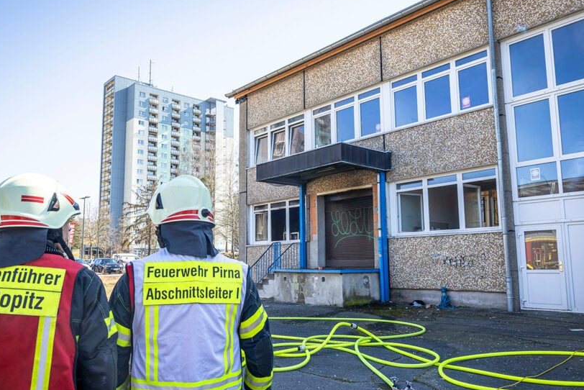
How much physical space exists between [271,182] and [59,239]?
459 inches

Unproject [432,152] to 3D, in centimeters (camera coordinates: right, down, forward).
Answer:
(347, -104, 1116)

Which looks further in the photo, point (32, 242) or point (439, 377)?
point (439, 377)

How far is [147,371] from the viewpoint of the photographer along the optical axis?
6.15 ft

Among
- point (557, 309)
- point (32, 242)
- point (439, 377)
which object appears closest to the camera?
point (32, 242)

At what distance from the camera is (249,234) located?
16096mm

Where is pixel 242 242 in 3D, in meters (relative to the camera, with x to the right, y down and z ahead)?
(-1.82, 1.76, 16.22)

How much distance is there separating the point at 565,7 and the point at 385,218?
5.98 metres

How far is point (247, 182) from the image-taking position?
53.4 ft

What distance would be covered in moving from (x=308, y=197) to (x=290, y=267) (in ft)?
7.64

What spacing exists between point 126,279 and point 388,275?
1018 cm

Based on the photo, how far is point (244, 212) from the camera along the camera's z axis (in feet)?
53.5

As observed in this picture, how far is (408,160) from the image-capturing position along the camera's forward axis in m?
11.6

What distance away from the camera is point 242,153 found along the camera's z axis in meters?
17.0

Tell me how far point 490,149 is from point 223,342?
9620mm

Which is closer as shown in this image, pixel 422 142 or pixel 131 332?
pixel 131 332

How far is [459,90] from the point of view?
11.1 m

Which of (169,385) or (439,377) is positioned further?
(439,377)

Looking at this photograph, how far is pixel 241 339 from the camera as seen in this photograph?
84.6 inches

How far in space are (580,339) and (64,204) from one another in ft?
23.6

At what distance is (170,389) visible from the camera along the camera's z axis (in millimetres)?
1841

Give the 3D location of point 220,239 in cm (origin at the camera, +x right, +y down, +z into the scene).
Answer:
(-875, 541, 5378)

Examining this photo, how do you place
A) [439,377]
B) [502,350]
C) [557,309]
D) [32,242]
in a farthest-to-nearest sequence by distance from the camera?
[557,309] > [502,350] > [439,377] > [32,242]
